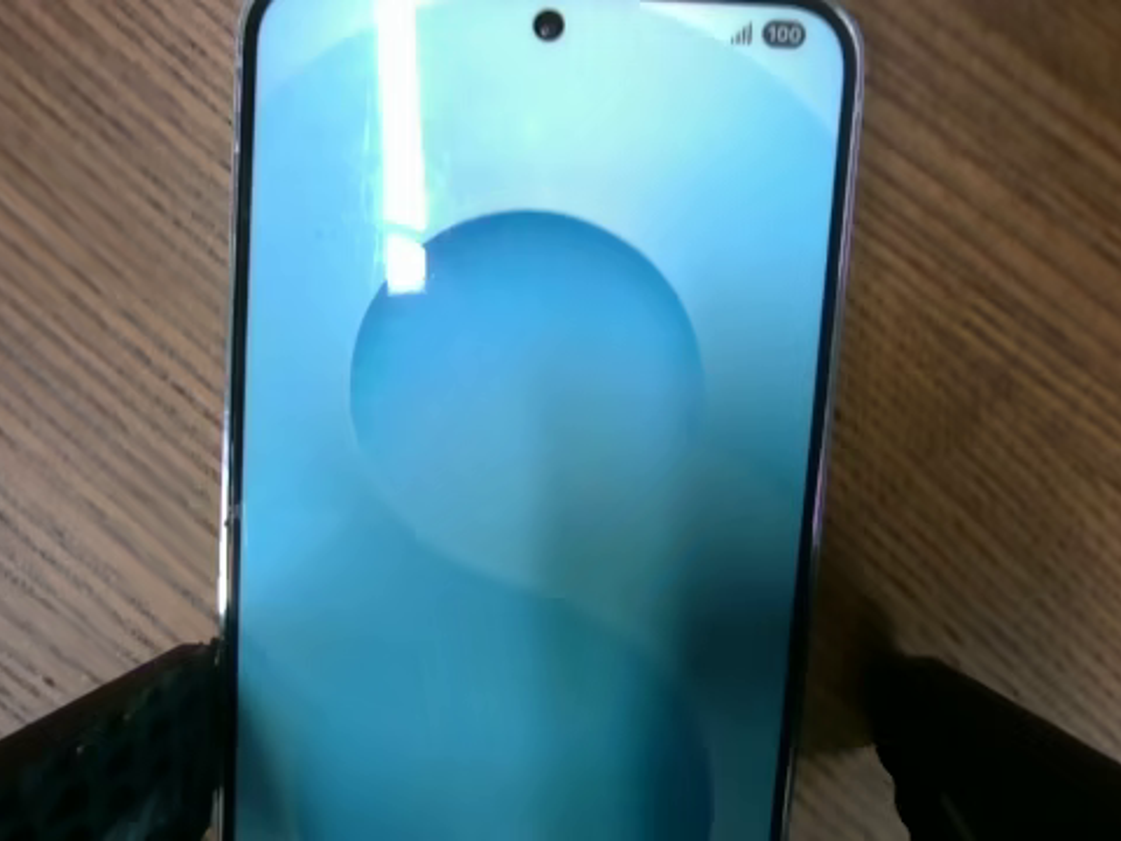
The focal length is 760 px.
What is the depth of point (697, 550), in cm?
9.2
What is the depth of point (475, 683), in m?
0.09
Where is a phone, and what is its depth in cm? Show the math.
Position in the image: (542, 206)
Edges: (229, 409), (826, 431)
Size in the image = sqrt((826 - 229)**2 + (431 - 409)**2) = 597 px
True size ~ 7.2 cm
Depth = focal length * true size / size in the image = 760 * 7.2 / 597 = 9.2 cm
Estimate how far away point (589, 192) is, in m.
0.09
